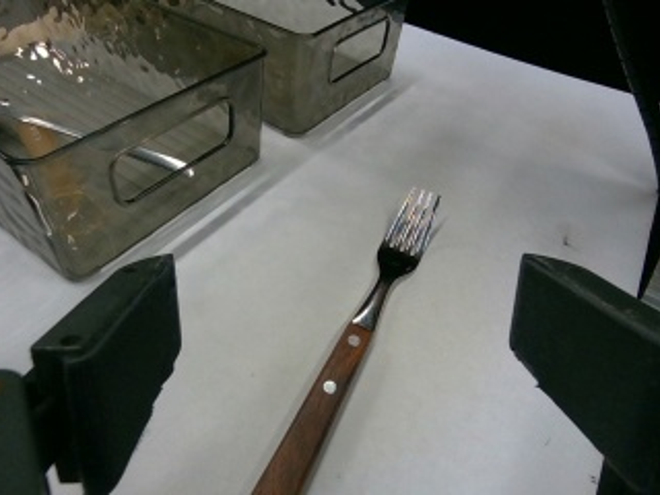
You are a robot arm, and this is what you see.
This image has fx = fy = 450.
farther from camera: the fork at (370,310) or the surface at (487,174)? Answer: Looks like the surface at (487,174).
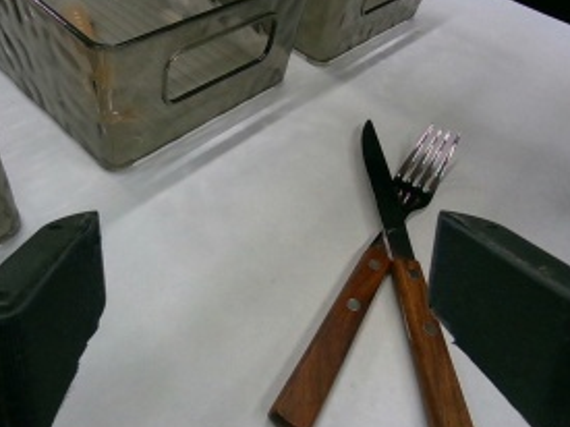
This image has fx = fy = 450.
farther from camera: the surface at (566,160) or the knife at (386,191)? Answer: Looks like the surface at (566,160).
